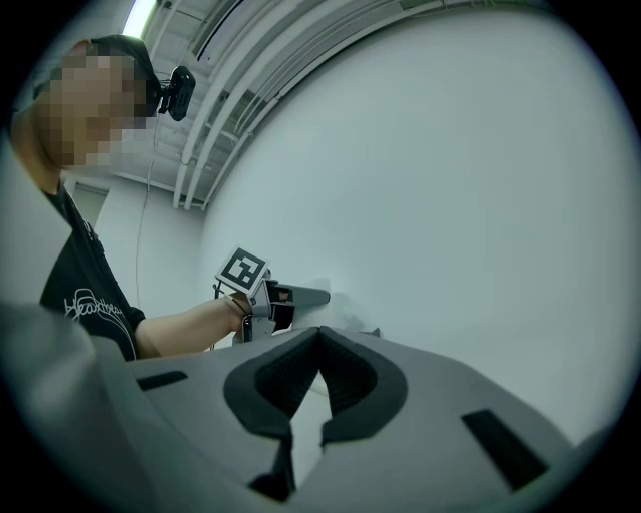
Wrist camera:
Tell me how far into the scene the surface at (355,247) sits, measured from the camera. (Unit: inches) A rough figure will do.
~13 inches.

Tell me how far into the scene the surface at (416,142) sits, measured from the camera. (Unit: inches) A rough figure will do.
~10 inches.

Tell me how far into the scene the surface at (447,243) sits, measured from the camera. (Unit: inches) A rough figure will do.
~8 inches.

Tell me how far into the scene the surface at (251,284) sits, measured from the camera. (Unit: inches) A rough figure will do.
~8 inches.

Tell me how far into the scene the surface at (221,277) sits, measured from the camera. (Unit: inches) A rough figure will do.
~8 inches.

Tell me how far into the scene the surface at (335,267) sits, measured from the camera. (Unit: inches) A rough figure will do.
~14 inches.

